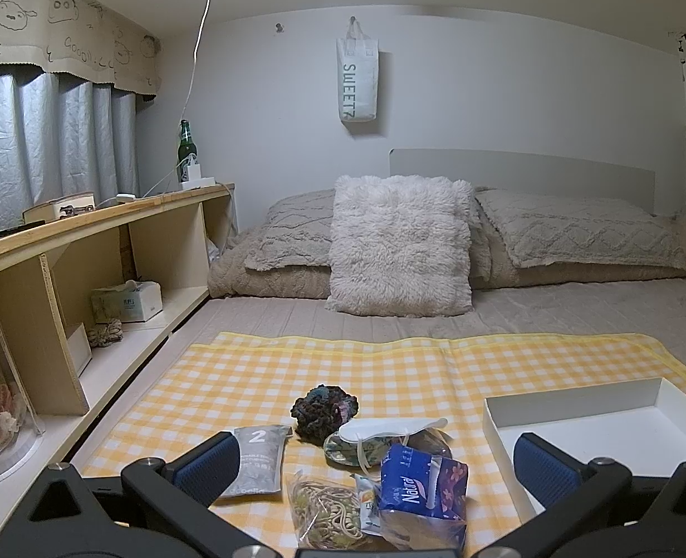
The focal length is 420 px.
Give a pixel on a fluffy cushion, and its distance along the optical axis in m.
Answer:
[402, 246], 1.005 m

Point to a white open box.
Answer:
(622, 438)

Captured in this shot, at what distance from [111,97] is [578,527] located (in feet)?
4.875

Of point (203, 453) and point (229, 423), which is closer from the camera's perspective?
point (203, 453)

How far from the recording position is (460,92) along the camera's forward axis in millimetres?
1369

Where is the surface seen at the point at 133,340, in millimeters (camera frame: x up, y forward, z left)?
(-117, 801, 449)

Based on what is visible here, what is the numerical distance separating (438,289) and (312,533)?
0.722 m

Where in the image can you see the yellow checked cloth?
[406,367]

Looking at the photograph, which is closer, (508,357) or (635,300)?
(508,357)

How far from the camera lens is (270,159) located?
4.753 feet

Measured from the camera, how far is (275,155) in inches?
56.91

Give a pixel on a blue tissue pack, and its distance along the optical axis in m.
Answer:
(422, 494), 0.335 m

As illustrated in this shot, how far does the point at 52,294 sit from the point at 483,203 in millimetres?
1273

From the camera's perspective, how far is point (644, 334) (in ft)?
2.534

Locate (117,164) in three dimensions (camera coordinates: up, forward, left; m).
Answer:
(0.410, 1.225, 0.763)

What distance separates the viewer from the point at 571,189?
1.439 meters

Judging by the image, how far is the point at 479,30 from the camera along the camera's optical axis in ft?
4.235

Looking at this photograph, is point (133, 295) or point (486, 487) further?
point (133, 295)

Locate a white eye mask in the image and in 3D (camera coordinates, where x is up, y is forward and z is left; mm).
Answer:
(389,428), at (-180, 478, -55)

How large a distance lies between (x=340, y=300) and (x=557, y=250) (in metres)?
0.662

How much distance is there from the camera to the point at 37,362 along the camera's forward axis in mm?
497

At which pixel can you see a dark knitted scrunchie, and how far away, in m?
(323, 413), 0.529 m

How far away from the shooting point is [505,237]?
119.0cm
